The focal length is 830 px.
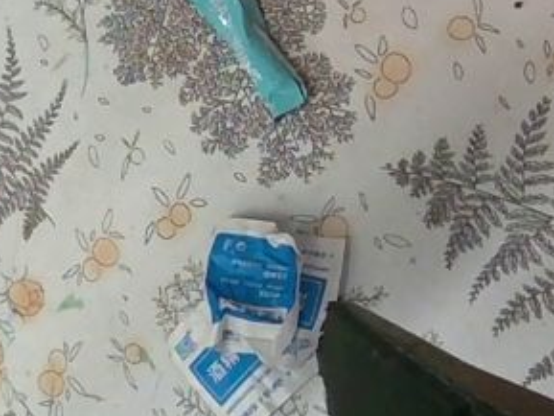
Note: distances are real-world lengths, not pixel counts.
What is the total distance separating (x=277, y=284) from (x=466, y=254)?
0.205 ft

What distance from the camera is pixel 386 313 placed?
0.30 meters

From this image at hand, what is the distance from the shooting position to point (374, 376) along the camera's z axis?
0.13 metres

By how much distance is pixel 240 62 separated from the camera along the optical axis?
0.32m

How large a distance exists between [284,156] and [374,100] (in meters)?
0.04

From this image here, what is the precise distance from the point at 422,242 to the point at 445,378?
0.627 feet

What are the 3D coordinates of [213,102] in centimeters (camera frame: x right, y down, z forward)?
(-2.6, -4.1, 32.9)

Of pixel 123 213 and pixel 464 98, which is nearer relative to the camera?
pixel 464 98

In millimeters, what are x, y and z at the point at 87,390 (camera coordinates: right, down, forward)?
(-78, 75, 334)

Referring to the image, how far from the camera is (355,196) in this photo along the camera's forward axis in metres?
0.31

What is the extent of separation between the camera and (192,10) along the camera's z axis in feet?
1.10

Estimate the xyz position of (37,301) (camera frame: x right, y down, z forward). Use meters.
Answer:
(-0.103, 0.041, 0.347)

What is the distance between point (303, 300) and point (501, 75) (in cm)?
9.9

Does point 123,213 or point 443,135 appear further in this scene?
point 123,213

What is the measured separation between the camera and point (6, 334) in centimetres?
35.0

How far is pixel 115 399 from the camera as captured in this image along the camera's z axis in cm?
33.0

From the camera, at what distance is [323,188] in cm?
31.2

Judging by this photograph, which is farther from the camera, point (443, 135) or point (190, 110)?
point (190, 110)

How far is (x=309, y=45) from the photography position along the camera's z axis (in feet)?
1.04

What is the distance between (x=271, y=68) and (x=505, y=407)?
0.738 feet

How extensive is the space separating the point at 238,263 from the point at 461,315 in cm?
7.5
